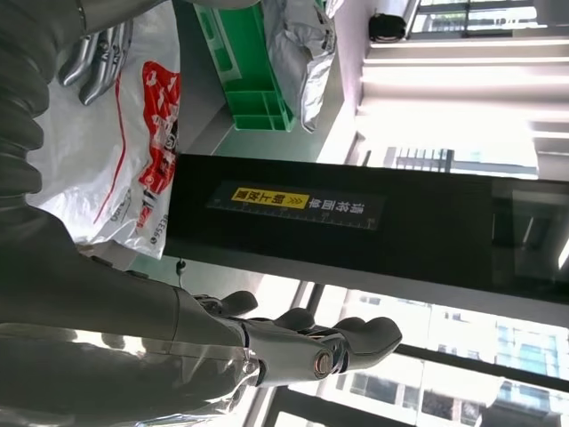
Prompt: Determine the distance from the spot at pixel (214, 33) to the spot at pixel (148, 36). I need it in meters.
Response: around 0.245 meters

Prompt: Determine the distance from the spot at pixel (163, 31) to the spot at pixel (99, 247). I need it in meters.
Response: around 0.234 meters

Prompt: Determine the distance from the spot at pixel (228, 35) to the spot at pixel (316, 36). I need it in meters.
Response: around 0.148 meters

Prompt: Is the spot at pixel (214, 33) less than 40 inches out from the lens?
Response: yes

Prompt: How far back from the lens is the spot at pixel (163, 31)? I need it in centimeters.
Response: around 36.9 centimeters

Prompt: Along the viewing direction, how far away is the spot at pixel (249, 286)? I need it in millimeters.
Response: around 838 millimeters

